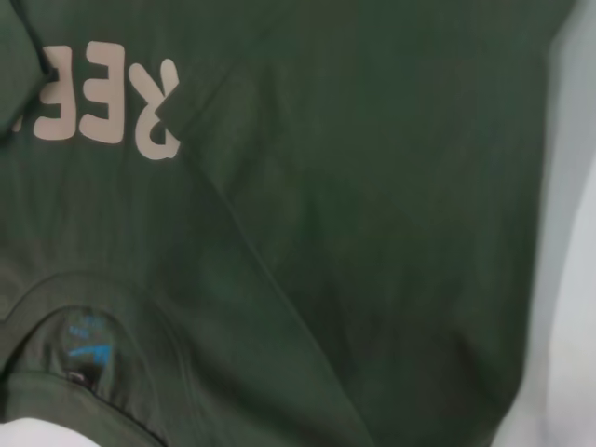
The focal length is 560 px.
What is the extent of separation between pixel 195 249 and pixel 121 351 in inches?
2.98

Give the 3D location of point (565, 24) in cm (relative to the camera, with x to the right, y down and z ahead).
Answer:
(9.7, -7.4, 21.1)

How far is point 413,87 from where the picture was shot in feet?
0.778

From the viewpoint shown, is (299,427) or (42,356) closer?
(299,427)

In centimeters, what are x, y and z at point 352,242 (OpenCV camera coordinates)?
(2.2, 0.8, 25.1)

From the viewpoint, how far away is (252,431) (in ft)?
0.893

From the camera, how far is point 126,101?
1.039 feet

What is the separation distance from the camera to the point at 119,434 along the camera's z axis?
31.1 cm

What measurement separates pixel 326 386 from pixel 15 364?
8.44 inches

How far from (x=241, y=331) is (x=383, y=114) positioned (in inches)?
4.92

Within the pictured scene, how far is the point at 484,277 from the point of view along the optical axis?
22.2 cm

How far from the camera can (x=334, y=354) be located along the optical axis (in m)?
0.255

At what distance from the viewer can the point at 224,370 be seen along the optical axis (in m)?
0.283

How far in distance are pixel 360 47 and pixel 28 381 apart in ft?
0.912

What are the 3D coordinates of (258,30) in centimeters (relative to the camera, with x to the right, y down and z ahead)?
(-2.2, -9.5, 27.5)

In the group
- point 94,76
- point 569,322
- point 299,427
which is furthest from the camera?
point 94,76

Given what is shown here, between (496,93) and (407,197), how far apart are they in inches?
2.09

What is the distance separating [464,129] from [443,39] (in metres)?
0.038

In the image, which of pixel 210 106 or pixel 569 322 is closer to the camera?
pixel 569 322

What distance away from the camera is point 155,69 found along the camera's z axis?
1.004ft

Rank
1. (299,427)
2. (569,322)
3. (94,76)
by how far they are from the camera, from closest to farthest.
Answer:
(569,322)
(299,427)
(94,76)

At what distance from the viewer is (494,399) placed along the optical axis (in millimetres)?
221

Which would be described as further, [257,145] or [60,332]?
[60,332]
